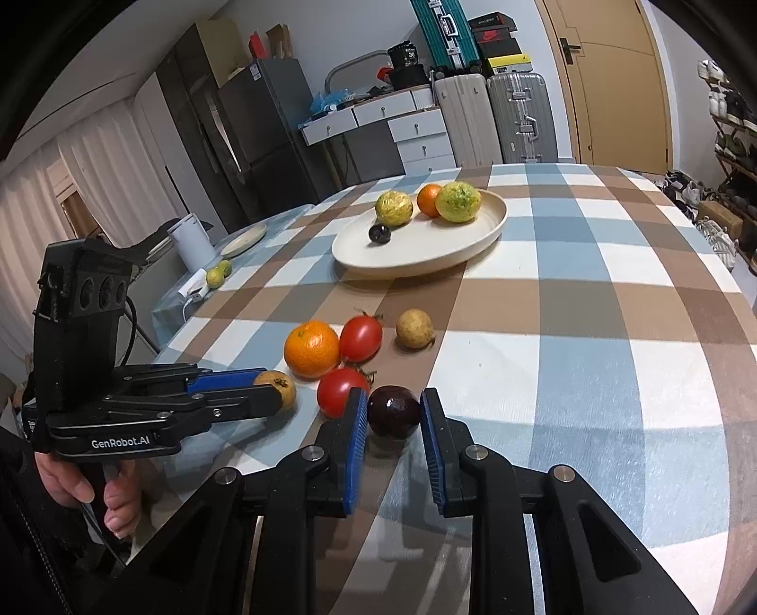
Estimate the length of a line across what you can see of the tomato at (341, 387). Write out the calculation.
True size ~ 3.1 cm
Edge pixels: (319, 407), (359, 372)
Apparent size = sqrt((359 - 319)**2 + (407 - 372)**2) = 53 px
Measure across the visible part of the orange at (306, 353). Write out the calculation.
True size ~ 4.0 cm
Edge pixels: (288, 365), (336, 334)
Apparent size = sqrt((336 - 288)**2 + (365 - 334)**2) = 57 px
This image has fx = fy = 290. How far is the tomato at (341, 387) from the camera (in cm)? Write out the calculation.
Depth = focal length * true size / apparent size = 290 * 3.1 / 53 = 17.0 cm
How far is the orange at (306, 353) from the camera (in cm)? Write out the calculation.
Depth = focal length * true size / apparent size = 290 * 4.0 / 57 = 20.4 cm
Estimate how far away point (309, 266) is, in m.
0.360
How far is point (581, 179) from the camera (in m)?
0.352
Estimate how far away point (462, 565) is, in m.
0.093
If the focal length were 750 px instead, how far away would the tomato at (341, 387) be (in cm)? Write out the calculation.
Depth = focal length * true size / apparent size = 750 * 3.1 / 53 = 43.9 cm
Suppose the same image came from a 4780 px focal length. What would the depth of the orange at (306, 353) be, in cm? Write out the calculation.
Depth = focal length * true size / apparent size = 4780 * 4.0 / 57 = 335.4 cm
